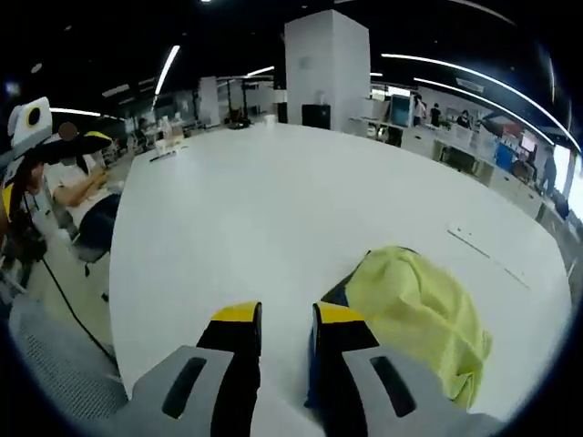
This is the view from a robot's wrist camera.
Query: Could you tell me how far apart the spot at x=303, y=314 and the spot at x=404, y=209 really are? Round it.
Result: ~32 cm
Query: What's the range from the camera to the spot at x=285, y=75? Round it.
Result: ~270 cm
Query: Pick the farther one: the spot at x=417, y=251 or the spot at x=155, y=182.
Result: the spot at x=155, y=182
